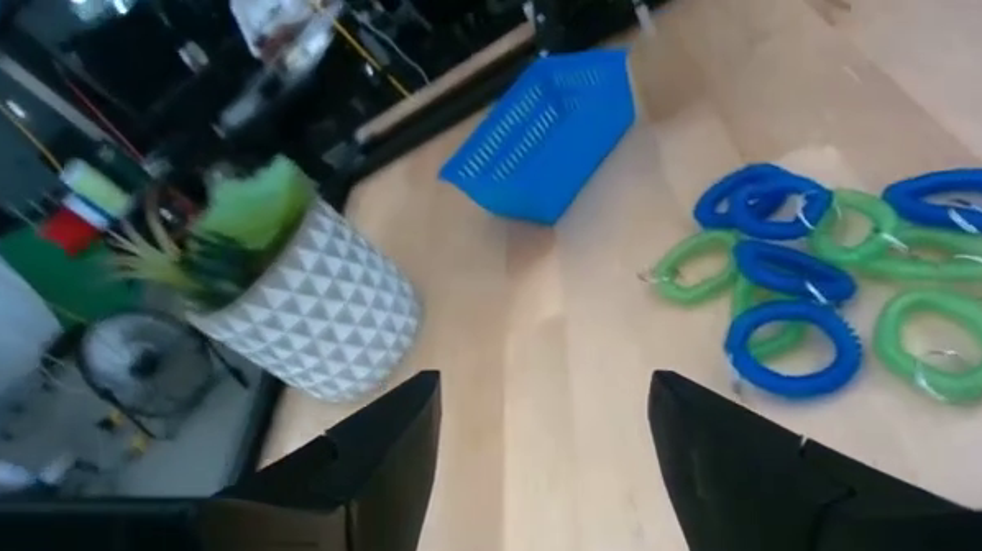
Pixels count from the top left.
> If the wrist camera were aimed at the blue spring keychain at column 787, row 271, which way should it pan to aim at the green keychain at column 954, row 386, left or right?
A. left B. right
B
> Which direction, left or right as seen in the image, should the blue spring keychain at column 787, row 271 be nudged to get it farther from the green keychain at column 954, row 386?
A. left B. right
A
